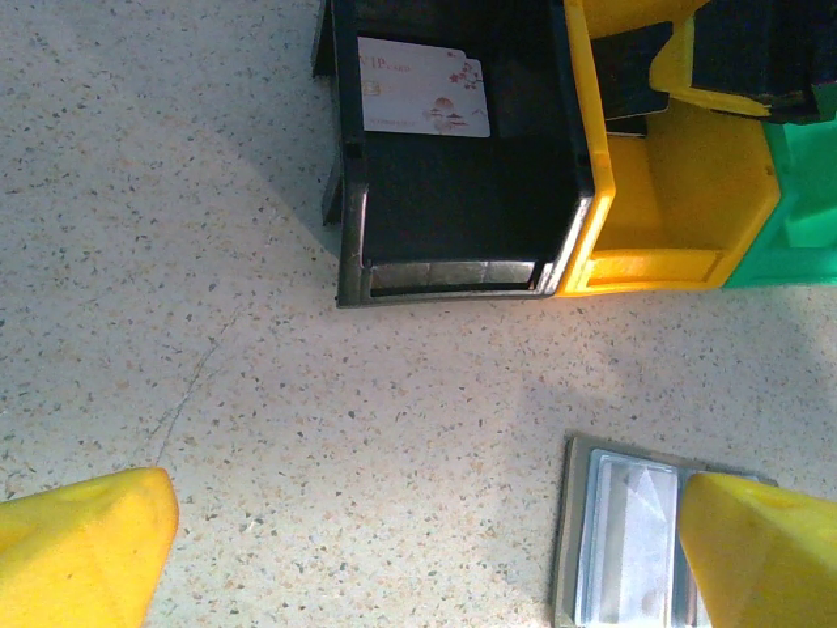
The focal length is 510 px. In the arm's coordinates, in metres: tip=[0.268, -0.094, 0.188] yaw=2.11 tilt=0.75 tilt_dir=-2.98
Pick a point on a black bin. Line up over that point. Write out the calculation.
Black bin: pixel (458, 198)
Going straight down, the gripper lands at: (314, 453)
Gap right in the picture ~ 0.076 m
Gap up in the picture ~ 0.145 m
Picture right, in the arm's axes = (cos(yaw), sin(yaw)) = (cos(2.11), sin(2.11)) = (-0.513, 0.858)
Picture up, in the arm's axes = (-sin(yaw), cos(yaw)) = (-0.858, -0.513)
Move = gap right * picture right + gap up * picture up = 0.076 * (-0.513, 0.858) + 0.145 * (-0.858, -0.513) = (-0.163, -0.009) m
Goal = tip + move = (0.268, -0.094) + (-0.163, -0.009) = (0.105, -0.103) m
Length of the move = sqrt((-0.163)**2 + (-0.009)**2) = 0.163 m
Lined up before moving (within 0.02 m)? 0.163 >= 0.02, so no
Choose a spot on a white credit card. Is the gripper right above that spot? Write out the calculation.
White credit card: pixel (423, 88)
Going straight down, the gripper lands at: (314, 453)
Gap right in the picture ~ 0.054 m
Gap up in the picture ~ 0.213 m
Picture right, in the arm's axes = (cos(yaw), sin(yaw)) = (cos(2.11), sin(2.11)) = (-0.513, 0.858)
Picture up, in the arm's axes = (-sin(yaw), cos(yaw)) = (-0.858, -0.513)
Move = gap right * picture right + gap up * picture up = 0.054 * (-0.513, 0.858) + 0.213 * (-0.858, -0.513) = (-0.210, -0.063) m
Goal = tip + move = (0.268, -0.094) + (-0.210, -0.063) = (0.058, -0.157) m
Length of the move = sqrt((-0.210)**2 + (-0.063)**2) = 0.219 m
Lined up (within 0.02 m)? 0.219 >= 0.02, so no
